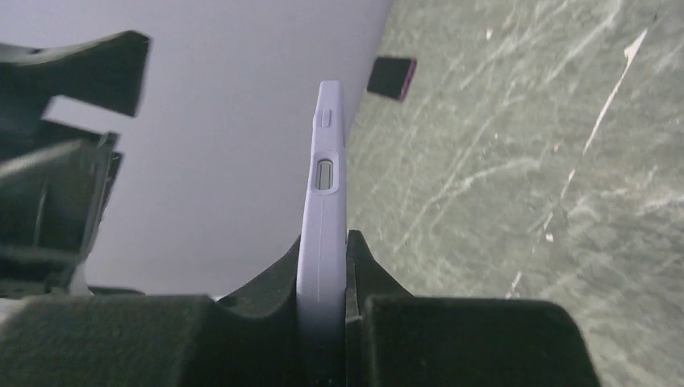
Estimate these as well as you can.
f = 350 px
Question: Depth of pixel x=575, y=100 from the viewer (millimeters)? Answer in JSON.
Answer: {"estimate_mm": 306}

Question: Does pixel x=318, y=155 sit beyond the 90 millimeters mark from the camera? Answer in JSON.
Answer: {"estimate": true}

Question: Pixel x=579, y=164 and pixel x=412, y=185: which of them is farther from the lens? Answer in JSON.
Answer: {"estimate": "pixel x=412, y=185"}

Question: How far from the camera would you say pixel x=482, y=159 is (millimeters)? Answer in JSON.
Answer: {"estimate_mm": 393}

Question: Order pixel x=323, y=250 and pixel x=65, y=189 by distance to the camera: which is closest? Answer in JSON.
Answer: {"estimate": "pixel x=323, y=250"}

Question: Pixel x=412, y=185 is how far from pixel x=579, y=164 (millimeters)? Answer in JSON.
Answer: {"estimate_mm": 237}

